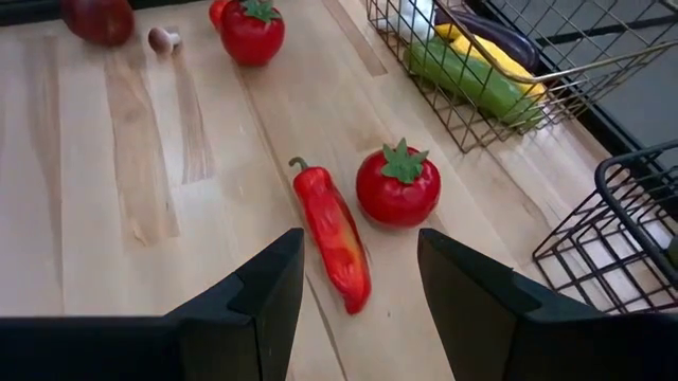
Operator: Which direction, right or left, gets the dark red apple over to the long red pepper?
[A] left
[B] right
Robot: B
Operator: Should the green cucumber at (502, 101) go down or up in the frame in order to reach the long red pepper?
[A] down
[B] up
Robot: A
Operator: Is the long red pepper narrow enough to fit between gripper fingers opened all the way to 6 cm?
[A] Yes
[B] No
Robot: A
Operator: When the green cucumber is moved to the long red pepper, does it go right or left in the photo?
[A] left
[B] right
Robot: A
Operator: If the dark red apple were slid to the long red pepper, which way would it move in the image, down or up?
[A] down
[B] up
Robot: A
